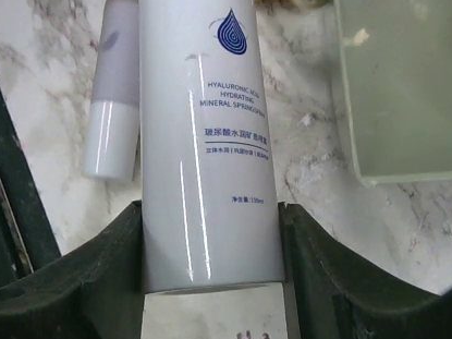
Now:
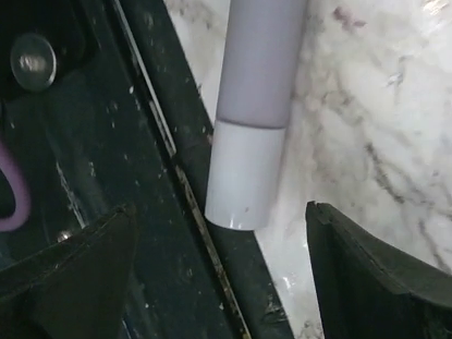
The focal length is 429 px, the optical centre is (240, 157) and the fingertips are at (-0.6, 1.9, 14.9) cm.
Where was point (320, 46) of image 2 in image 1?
[82, 63]
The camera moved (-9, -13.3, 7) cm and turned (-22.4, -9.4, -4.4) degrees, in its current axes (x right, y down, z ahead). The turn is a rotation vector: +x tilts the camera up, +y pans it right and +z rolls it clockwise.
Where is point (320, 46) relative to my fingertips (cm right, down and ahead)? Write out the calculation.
Same point in image 1: (82, 63)
Lens distortion: small
Corrected for the turn = (82, 63) rotated by (22.4, 9.4, 4.4) degrees = (153, -142)
Parallax in y = -142 − 46 = -188 px
Pixels from centre = -142 − 157 = -299 px
Depth = (focal length × move down − pixels from centre × move ahead) ÷ parallax = (429 × (-13.3) − (-299) × 7) ÷ (-188) = (-5705.7 − (-2093)) ÷ (-188) = -3612.7 ÷ (-188) = 19.2 cm
Right of the camera = (x − centre x) × depth ÷ focal length = (320 − 240) × 19.2 ÷ 429 = 3.6 cm
Down from the camera = (y − centre y) × depth ÷ focal length = (46 − 157) × 19.2 ÷ 429 = -5.0 cm
Offset = (right, down, depth) − fingertips = (3.6, -5.0, 19.2) − (-0.6, 1.9, 14.9) = (4.2, -6.9, 4.3) cm
Between the fingers? no
